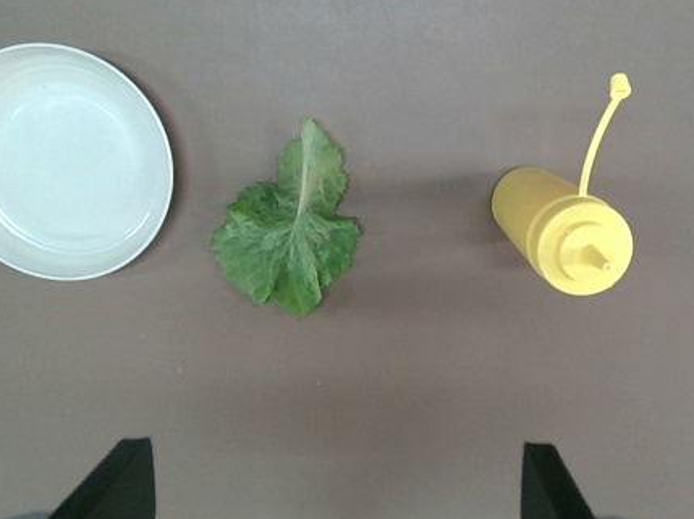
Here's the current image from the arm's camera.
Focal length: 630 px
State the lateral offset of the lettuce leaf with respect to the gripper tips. 0.070 meters left
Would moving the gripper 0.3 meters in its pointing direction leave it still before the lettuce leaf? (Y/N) Y
